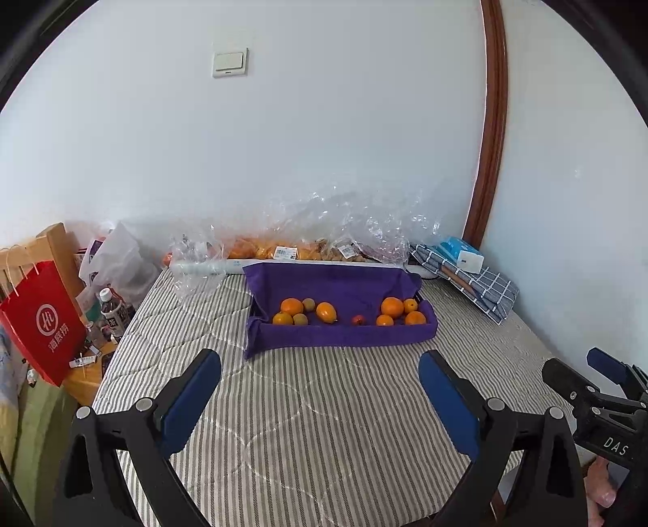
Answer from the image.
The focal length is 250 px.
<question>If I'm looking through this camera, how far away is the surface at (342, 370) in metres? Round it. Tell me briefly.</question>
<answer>The surface at (342, 370) is at a depth of 0.36 meters.</answer>
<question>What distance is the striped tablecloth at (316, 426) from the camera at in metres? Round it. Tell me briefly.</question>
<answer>Measured from the camera, the striped tablecloth at (316, 426) is 0.27 meters away.</answer>
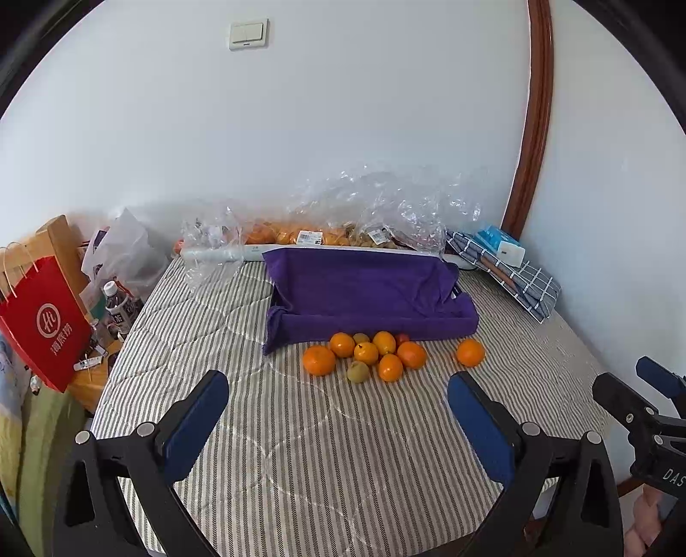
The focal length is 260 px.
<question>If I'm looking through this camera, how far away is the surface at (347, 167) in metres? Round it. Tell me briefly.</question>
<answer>The surface at (347, 167) is at a depth of 0.59 meters.</answer>
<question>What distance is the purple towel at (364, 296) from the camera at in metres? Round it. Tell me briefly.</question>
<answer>Measured from the camera, the purple towel at (364, 296) is 0.46 meters away.</answer>
